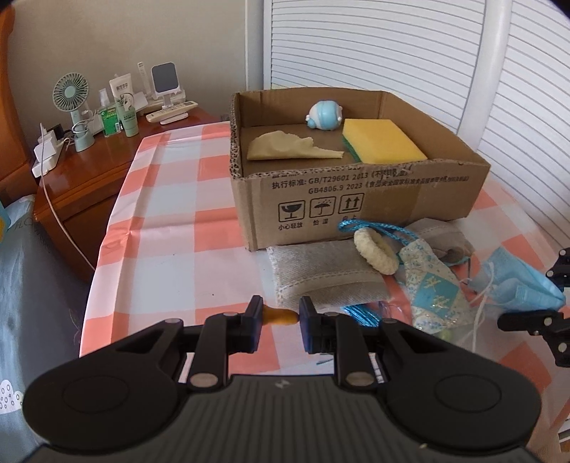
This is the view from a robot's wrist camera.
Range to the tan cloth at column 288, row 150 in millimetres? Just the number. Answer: 282
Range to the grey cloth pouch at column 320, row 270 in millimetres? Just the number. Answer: 192
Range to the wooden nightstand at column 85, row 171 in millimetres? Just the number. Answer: 430
